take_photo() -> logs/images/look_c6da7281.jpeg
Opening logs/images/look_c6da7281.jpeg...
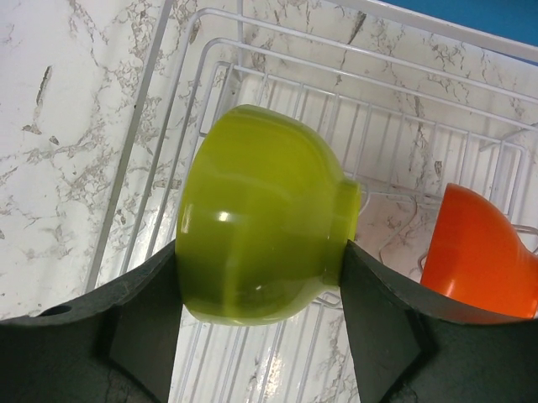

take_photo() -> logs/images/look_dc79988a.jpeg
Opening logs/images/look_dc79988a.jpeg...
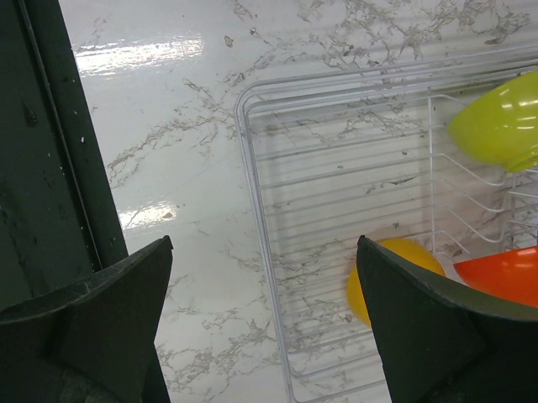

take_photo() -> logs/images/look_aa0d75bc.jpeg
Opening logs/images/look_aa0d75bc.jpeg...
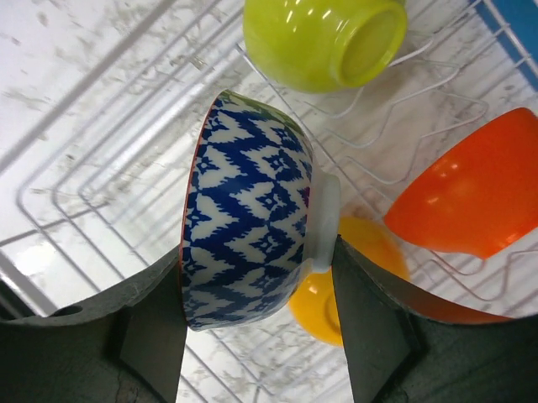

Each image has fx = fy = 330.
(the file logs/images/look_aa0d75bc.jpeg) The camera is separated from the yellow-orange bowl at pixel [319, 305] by 9.8 inches.
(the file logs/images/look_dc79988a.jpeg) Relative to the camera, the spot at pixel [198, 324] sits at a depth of 14.5 inches.
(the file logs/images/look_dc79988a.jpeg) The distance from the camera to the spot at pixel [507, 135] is 11.0 inches.
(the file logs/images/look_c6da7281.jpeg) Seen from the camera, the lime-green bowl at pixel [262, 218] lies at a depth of 4.7 inches.
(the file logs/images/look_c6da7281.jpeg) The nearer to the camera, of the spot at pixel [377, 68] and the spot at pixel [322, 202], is the spot at pixel [322, 202].
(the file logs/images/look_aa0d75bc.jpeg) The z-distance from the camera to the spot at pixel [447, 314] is 2.7 inches.
